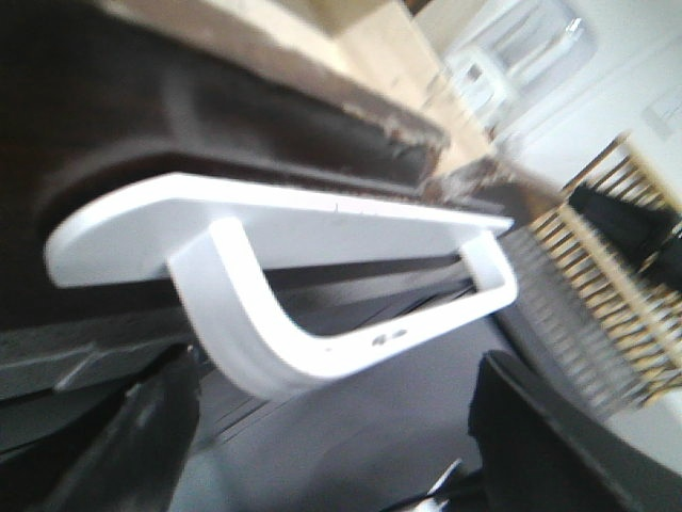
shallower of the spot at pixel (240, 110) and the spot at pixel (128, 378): The spot at pixel (240, 110)
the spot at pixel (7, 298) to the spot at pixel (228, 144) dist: 4.7 cm
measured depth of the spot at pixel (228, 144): 7.2 cm
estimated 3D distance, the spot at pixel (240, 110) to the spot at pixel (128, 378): 20.9 cm
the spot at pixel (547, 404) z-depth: 8.9 cm
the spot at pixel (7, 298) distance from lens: 8.6 cm
